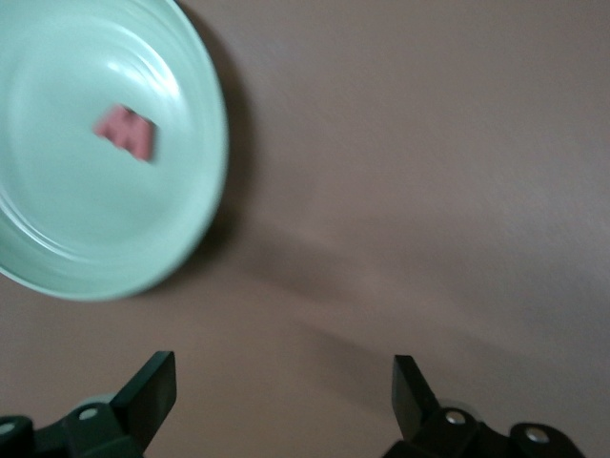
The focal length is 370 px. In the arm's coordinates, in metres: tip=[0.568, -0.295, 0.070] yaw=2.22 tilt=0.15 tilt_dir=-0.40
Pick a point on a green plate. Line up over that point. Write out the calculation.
Green plate: at (98, 221)
Where the gripper would land: (307, 310)
Gap right in the image ≈ -0.136 m
Gap up in the image ≈ 0.059 m
Image right, in the arm's axes = (cos(yaw), sin(yaw)) = (cos(2.22), sin(2.22)) = (-0.605, 0.797)
Image up, in the arm's axes = (-sin(yaw), cos(yaw)) = (-0.797, -0.605)
Move = gap right * image right + gap up * image up = -0.136 * (-0.605, 0.797) + 0.059 * (-0.797, -0.605) = (0.035, -0.144) m
New position = tip + move = (0.568, -0.295) + (0.035, -0.144) = (0.603, -0.439) m
Distance to move = sqrt(0.035^2 + (-0.144)^2) = 0.148 m
Lined up before the move (within 0.02 m)? 0.148 >= 0.02, so no
